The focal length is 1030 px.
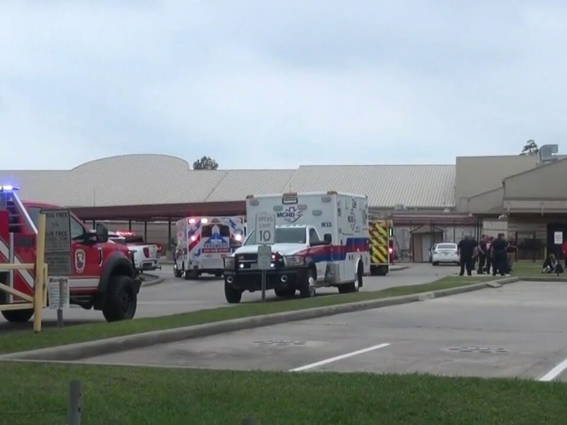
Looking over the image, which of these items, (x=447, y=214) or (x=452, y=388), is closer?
(x=452, y=388)

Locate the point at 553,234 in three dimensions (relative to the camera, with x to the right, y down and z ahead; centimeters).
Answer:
(1661, 133, 6342)

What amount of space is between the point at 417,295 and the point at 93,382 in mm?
15835

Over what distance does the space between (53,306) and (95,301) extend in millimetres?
2776

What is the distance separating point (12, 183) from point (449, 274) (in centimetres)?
2967

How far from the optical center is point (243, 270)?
2441 centimetres

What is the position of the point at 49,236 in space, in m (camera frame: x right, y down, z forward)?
(-3.40, 0.35, 14.84)

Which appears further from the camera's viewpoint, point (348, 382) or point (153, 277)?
point (153, 277)

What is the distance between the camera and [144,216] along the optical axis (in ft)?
214

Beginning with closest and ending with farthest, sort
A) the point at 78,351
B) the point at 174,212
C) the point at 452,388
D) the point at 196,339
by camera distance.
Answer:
the point at 452,388
the point at 78,351
the point at 196,339
the point at 174,212

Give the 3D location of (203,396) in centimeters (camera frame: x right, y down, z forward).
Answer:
(-71, 164, 908)

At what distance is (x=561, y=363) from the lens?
12.5m

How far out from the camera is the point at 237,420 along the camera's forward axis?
8.06 m

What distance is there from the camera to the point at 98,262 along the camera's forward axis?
56.5ft

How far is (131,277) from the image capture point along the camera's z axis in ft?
59.9

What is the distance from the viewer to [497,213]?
67583 mm

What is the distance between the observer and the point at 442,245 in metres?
59.0

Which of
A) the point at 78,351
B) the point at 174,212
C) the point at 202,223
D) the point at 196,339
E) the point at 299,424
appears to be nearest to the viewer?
the point at 299,424

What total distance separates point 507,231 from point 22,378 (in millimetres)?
58983

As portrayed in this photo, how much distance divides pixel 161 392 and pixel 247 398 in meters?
0.85

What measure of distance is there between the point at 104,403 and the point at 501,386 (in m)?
3.63

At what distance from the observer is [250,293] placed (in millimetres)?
29767
